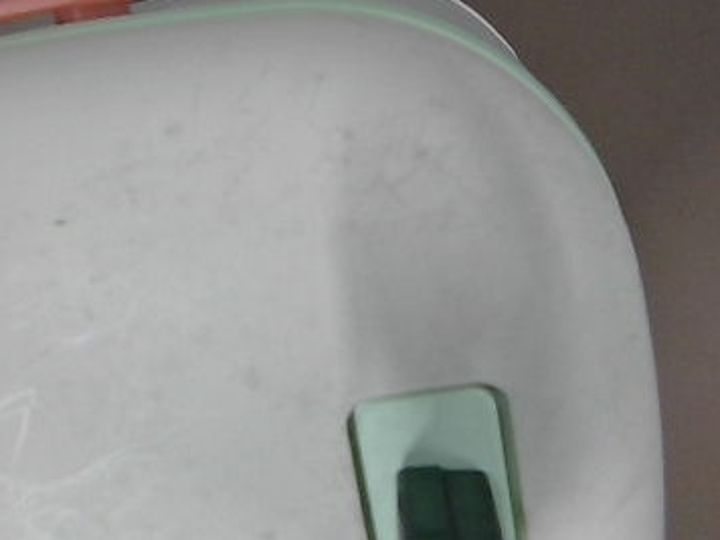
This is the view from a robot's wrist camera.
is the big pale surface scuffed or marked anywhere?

Yes, it has light scratches and small dark specks.

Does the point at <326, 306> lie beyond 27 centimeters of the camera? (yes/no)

No.

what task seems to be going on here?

Unclear, no action visible

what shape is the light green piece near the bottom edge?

It looks like a rectangle with rounded corners, cut off by the bottom of the frame.

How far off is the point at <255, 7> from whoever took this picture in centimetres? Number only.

14.9

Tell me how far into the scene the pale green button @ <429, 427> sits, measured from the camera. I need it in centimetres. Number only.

15.1

